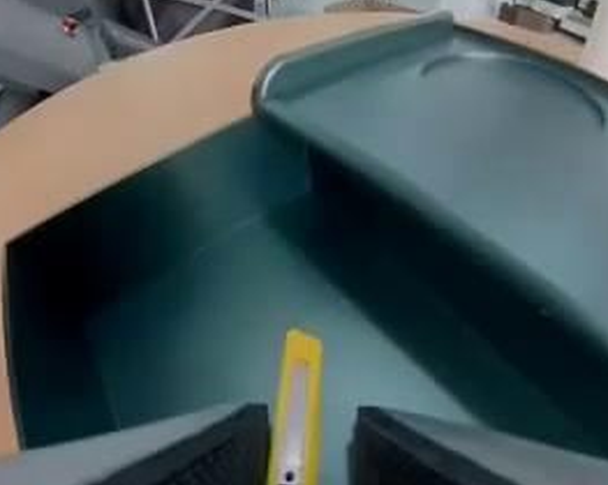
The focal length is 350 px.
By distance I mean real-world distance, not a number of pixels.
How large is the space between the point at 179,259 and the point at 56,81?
1.359 ft

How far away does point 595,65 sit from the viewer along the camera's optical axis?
0.941 ft

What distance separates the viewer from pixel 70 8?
2.765ft

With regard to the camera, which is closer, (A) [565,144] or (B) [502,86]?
(A) [565,144]

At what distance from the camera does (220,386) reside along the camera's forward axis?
0.465ft

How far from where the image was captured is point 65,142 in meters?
0.271

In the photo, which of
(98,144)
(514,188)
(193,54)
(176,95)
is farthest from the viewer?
(193,54)

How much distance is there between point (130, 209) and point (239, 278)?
0.203 feet

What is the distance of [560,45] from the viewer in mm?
389

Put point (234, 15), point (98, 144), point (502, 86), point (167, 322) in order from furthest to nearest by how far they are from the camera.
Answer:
point (234, 15)
point (98, 144)
point (167, 322)
point (502, 86)

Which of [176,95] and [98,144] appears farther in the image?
[176,95]

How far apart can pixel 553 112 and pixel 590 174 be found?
0.125 ft

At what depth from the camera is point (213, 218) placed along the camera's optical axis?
17.8 centimetres

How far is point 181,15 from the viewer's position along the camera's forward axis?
106.1 centimetres

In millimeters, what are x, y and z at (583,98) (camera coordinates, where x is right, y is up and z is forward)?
(127, 64, 125)

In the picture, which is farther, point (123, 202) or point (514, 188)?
point (123, 202)

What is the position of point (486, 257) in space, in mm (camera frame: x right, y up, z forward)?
(47, -4, 83)

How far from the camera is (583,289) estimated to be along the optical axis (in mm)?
73

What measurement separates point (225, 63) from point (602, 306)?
0.394 m

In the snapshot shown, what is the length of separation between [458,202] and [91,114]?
0.346 meters

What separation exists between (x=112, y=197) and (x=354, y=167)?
107 mm

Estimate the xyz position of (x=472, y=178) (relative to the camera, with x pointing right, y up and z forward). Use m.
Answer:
(0.052, 0.019, 0.101)

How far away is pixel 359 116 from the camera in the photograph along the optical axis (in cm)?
12.5
